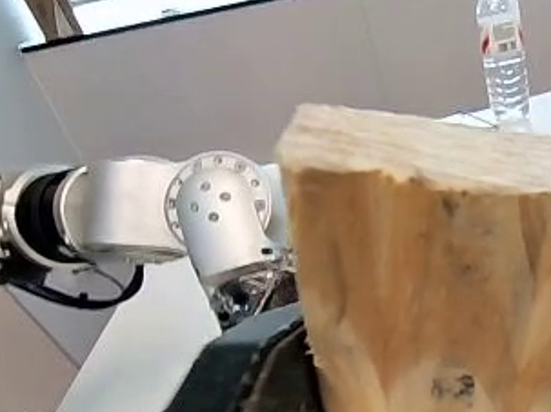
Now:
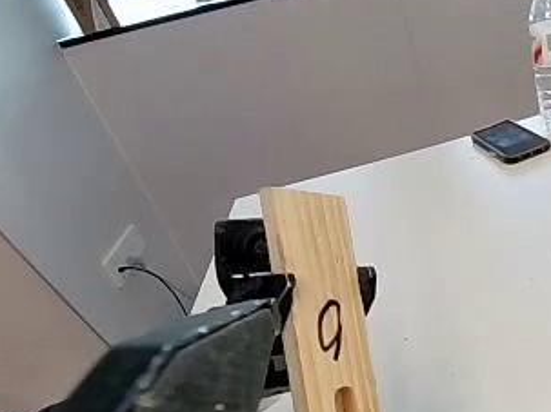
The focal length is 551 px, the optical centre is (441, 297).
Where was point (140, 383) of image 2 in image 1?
on the gripper
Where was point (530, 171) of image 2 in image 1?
hidden
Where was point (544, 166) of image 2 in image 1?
hidden
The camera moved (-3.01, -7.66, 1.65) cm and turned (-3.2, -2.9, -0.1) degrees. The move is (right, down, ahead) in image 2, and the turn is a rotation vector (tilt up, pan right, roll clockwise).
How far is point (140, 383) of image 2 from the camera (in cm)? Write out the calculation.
In image 1: it moves with the camera, so can't triangulate
Estimated depth ≈ 6.4 cm
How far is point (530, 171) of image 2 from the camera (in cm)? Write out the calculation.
In image 1: hidden, so can't triangulate
Estimated depth ≈ 78.6 cm
